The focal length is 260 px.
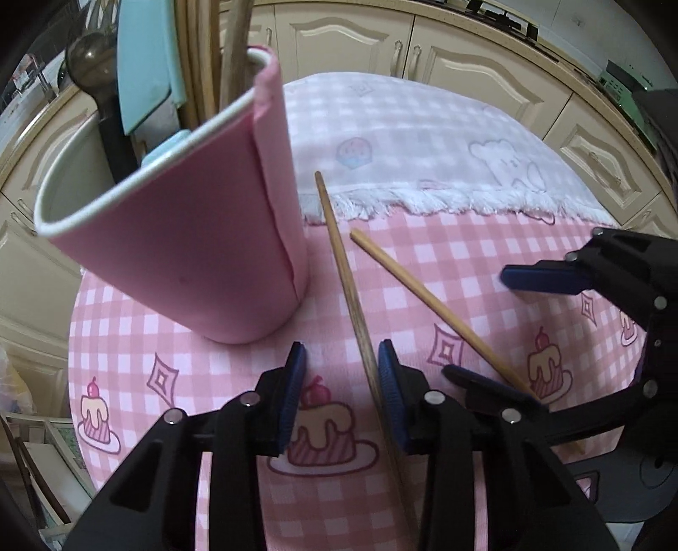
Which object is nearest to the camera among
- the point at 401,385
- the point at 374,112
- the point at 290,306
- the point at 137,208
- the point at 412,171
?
the point at 137,208

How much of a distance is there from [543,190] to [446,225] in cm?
12.9

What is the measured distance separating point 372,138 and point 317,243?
0.104 m

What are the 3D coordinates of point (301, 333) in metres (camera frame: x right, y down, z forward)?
(-0.020, 0.025, 0.129)

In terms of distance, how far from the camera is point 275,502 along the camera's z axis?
0.096m

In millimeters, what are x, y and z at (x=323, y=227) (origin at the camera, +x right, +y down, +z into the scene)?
(-11, -33, 151)

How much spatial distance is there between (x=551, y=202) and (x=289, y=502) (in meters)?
0.293

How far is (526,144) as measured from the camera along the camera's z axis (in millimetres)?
201

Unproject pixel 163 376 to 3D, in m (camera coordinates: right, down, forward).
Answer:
(-0.101, 0.052, 0.115)

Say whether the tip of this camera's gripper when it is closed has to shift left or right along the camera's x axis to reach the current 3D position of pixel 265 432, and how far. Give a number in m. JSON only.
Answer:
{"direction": "left", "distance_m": 0.022}

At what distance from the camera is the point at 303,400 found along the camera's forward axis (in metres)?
0.117

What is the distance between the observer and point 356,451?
0.357 ft

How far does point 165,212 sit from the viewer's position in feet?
0.124

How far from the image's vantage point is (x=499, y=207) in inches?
6.36

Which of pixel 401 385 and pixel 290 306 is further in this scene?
pixel 290 306

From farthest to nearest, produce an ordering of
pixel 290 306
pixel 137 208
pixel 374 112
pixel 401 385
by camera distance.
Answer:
1. pixel 374 112
2. pixel 290 306
3. pixel 401 385
4. pixel 137 208

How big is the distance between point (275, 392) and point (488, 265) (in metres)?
0.142

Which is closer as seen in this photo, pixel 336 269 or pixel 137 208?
pixel 137 208

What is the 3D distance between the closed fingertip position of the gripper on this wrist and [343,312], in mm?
21

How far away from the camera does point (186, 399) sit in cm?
11.2

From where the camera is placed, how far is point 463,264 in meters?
0.147

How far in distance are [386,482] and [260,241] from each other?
0.125m

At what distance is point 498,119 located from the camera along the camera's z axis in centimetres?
21.3

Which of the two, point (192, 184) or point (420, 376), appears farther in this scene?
point (420, 376)

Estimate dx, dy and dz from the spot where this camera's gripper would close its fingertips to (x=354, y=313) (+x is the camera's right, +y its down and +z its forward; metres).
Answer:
(0.007, -0.020, 0.004)

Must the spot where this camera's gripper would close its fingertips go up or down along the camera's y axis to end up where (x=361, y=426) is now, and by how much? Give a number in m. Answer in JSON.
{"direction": "down", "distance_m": 0.035}

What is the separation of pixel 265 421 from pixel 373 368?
0.067 meters
